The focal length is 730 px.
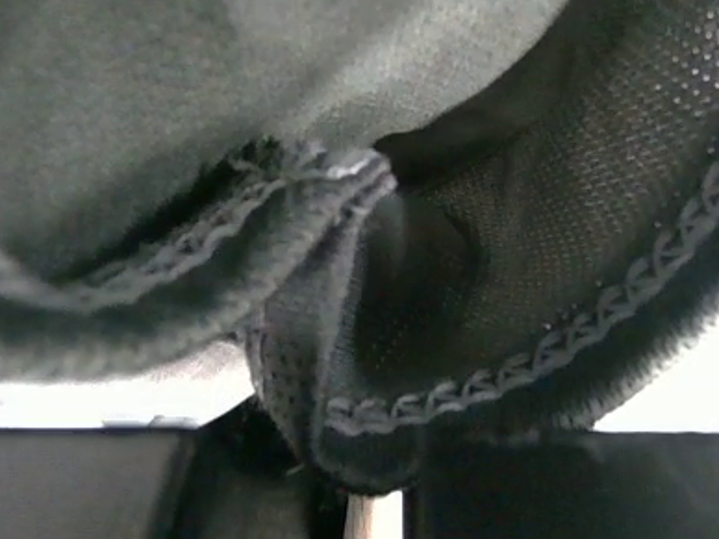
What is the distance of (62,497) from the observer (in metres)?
0.03

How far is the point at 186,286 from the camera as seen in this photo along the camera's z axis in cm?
7.5

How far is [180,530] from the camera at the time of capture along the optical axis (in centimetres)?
3.5

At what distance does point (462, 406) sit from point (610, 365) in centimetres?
1.8

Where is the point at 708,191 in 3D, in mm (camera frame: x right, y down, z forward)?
(37, -8, 73)

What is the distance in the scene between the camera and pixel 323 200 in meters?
0.08

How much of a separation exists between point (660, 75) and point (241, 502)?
2.52 inches

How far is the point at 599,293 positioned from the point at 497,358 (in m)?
0.01

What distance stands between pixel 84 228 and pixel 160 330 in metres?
0.01

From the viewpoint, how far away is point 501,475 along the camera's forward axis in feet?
0.11

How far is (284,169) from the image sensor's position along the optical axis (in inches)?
3.17

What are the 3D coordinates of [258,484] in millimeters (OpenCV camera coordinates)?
(-6, 13, 45)

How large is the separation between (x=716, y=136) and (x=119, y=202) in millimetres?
62

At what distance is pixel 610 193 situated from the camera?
84 mm

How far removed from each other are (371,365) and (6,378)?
0.05m

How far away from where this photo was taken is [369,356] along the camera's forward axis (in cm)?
10.5

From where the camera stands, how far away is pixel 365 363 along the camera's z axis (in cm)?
10.2

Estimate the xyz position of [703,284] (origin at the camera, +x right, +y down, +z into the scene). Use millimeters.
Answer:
(36, 2, 73)
